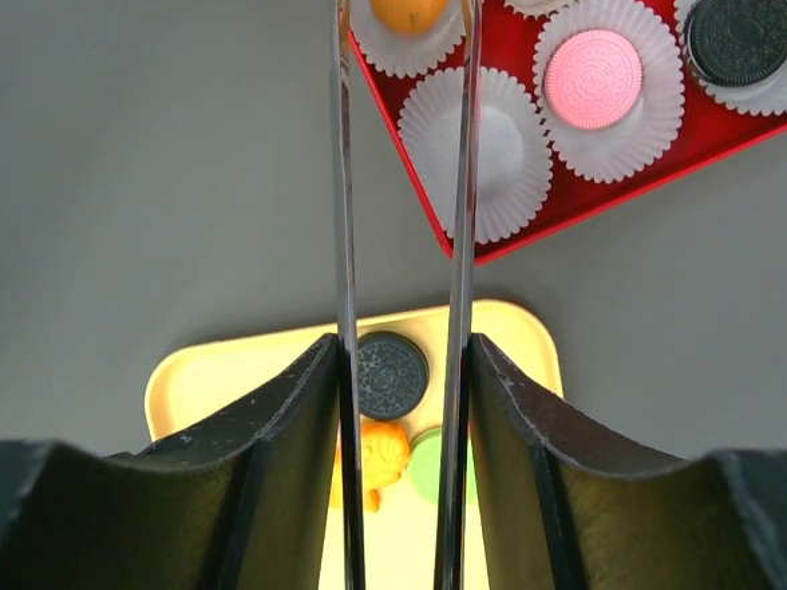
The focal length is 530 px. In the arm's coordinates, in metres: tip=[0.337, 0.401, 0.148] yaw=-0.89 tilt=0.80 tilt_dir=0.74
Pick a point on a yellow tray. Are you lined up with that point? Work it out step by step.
Yellow tray: at (198, 379)
Spot straight below the gripper: (422, 295)
Gap right in the picture ≈ -0.122 m
Gap up in the picture ≈ -0.049 m
Picture right, in the arm's axes = (cos(yaw), sin(yaw)) = (cos(-0.89), sin(-0.89)) = (0.629, -0.777)
Picture up, in the arm's axes = (-sin(yaw), cos(yaw)) = (0.777, 0.629)
Move = gap right × picture right + gap up × picture up = -0.122 × (0.629, -0.777) + (-0.049) × (0.777, 0.629) = (-0.115, 0.064) m
New position = tip + move = (0.337, 0.401) + (-0.115, 0.064) = (0.222, 0.465) m
Distance to move = √((-0.115)² + 0.064²) = 0.132 m
Lined up (within 0.02 m)? 0.132 ≥ 0.02, so no
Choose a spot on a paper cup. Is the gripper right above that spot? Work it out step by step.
Paper cup: at (514, 161)
Spot straight below the gripper: (422, 295)
Gap right in the picture ≈ 0.043 m
Gap up in the picture ≈ 0.066 m
Picture right, in the arm's axes = (cos(yaw), sin(yaw)) = (cos(-0.89), sin(-0.89)) = (0.629, -0.777)
Picture up, in the arm's axes = (-sin(yaw), cos(yaw)) = (0.777, 0.629)
Move = gap right × picture right + gap up × picture up = 0.043 × (0.629, -0.777) + 0.066 × (0.777, 0.629) = (0.078, 0.008) m
New position = tip + move = (0.337, 0.401) + (0.078, 0.008) = (0.415, 0.409) m
Distance to move = √(0.078² + 0.008²) = 0.078 m
Lined up (within 0.02 m)? 0.078 ≥ 0.02, so no
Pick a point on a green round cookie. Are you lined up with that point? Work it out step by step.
Green round cookie: at (424, 463)
Spot straight below the gripper: (422, 295)
Gap right in the picture ≈ 0.003 m
Gap up in the picture ≈ -0.090 m
Picture right, in the arm's axes = (cos(yaw), sin(yaw)) = (cos(-0.89), sin(-0.89)) = (0.629, -0.777)
Picture up, in the arm's axes = (-sin(yaw), cos(yaw)) = (0.777, 0.629)
Move = gap right × picture right + gap up × picture up = 0.003 × (0.629, -0.777) + (-0.090) × (0.777, 0.629) = (-0.068, -0.059) m
New position = tip + move = (0.337, 0.401) + (-0.068, -0.059) = (0.269, 0.342) m
Distance to move = √((-0.068)² + (-0.059)²) = 0.090 m
Lined up (within 0.02 m)? 0.090 ≥ 0.02, so no
